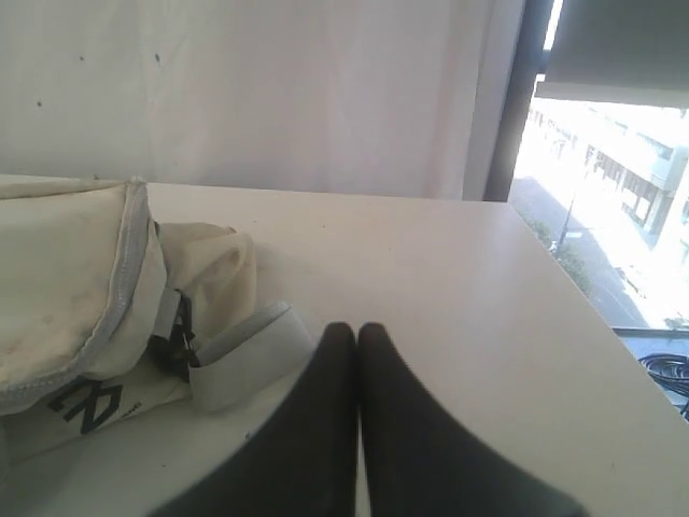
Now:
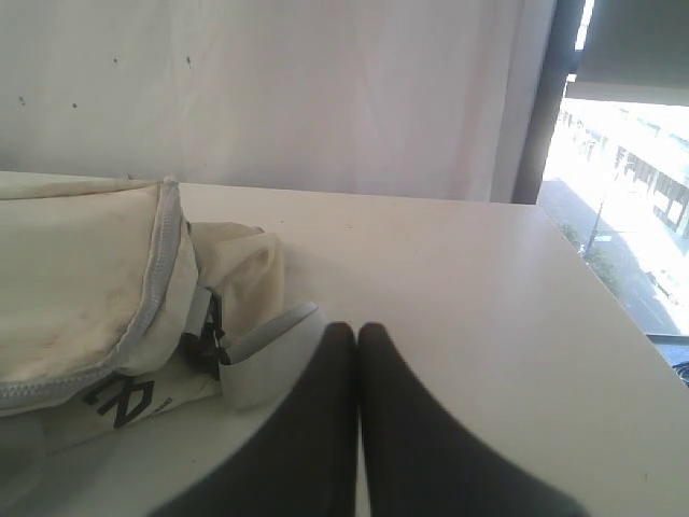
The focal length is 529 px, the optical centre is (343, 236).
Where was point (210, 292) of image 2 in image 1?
[179, 294]
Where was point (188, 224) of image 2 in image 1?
[157, 225]
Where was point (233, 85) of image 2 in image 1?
[203, 84]
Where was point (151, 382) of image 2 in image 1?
[119, 387]
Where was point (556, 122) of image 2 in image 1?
[526, 121]
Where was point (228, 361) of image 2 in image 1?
[198, 363]
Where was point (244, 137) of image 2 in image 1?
[216, 136]
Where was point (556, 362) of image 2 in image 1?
[526, 357]
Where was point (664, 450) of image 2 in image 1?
[631, 442]
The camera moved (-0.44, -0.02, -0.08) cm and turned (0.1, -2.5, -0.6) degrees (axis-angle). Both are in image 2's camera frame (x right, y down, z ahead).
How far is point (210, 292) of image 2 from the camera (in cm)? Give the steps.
In image 1: (179, 294)
Lens distortion: small
With the camera's turn undone = (179, 294) rotated by (-0.1, 2.5, 0.6) degrees = (203, 293)
Disparity in x = 203 - 210 = -7 px, too small to triangulate
Estimated depth ≈ 39.2 cm
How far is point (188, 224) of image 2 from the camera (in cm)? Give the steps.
In image 1: (157, 225)
Lens distortion: small
With the camera's turn undone = (157, 225) rotated by (-0.1, 2.5, 0.6) degrees = (183, 224)
Disparity in x = 183 - 188 = -5 px, too small to triangulate
Estimated depth ≈ 41.9 cm
